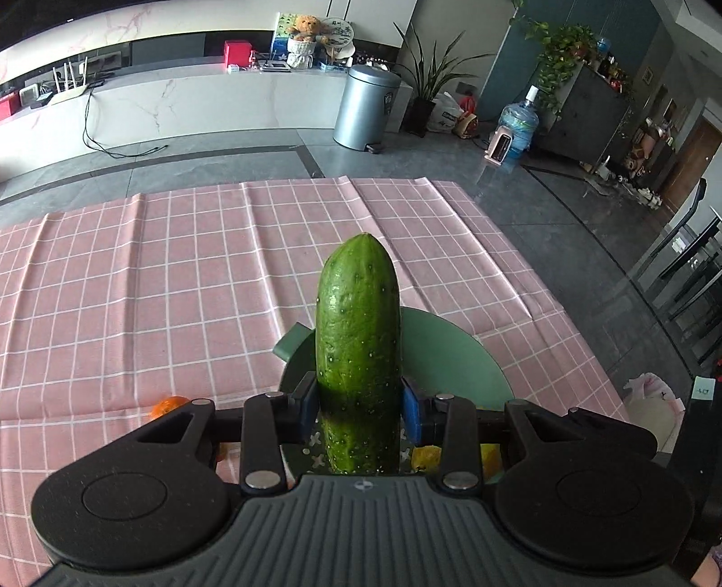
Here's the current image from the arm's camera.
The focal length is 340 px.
Query: Out of the spot at pixel (550, 406) and the spot at pixel (199, 41), which is closer in?
Result: The spot at pixel (550, 406)
Query: Tell me the distance from the viewpoint to the spot at pixel (528, 382).
Result: 0.376 m
Query: Say whether the spot at pixel (556, 54) is located less than 3.5 m from the camera that shot this. Return a boolean.
Result: True
Query: Determine the distance from the spot at pixel (584, 375) to the spot at pixel (550, 406).
Result: 0.106 m
Query: Which of these is closer to the viewer: the spot at pixel (584, 375) or the spot at pixel (576, 214)?
Result: The spot at pixel (584, 375)
Query: How far does the spot at pixel (556, 54) sit from the spot at pixel (290, 390)?
Result: 2.819 m
Query: how far is the spot at pixel (528, 382) from the spot at pixel (576, 214) in real life
Result: 2.072 m
